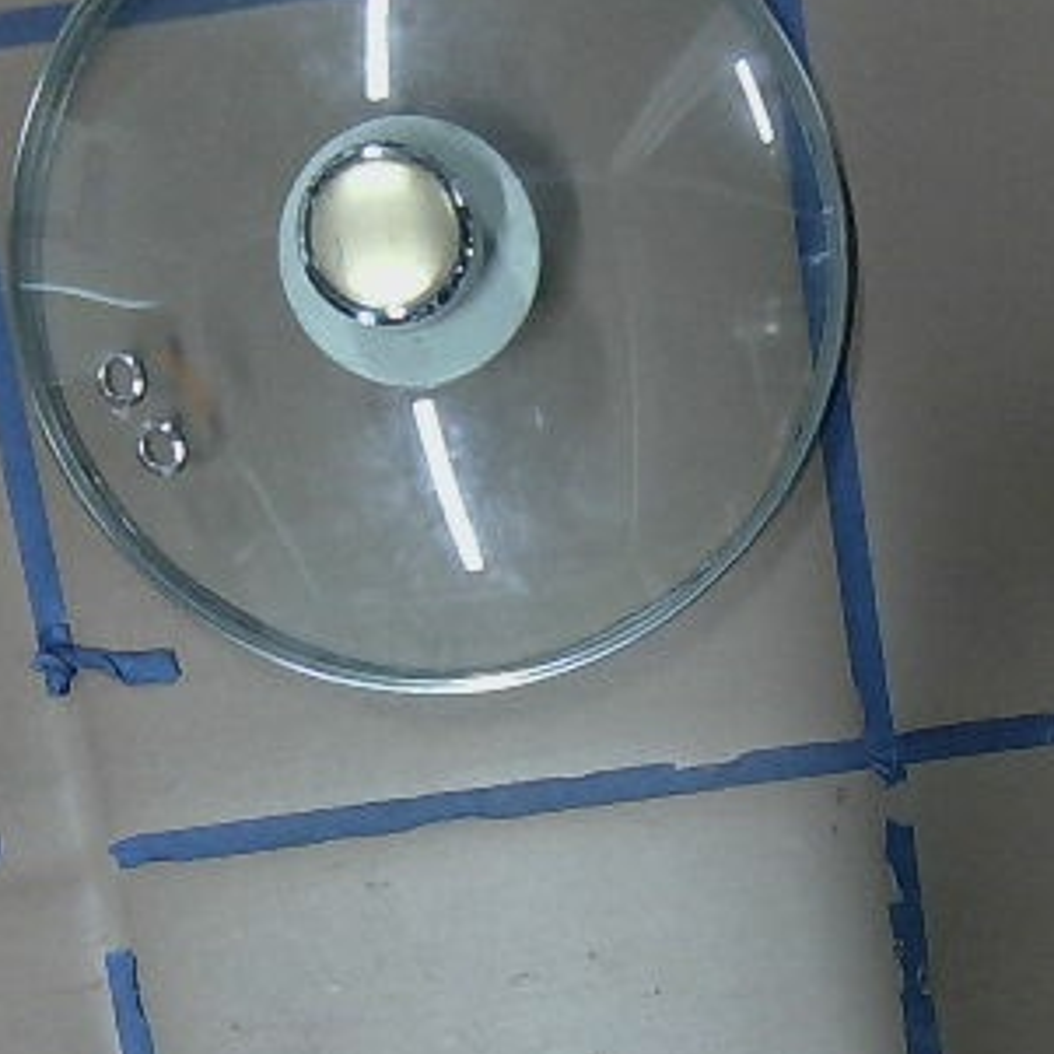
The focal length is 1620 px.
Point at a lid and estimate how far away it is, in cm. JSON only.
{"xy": [428, 260], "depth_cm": 40.6}
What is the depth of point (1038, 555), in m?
0.476
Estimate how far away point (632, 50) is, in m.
0.457
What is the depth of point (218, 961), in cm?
49.5
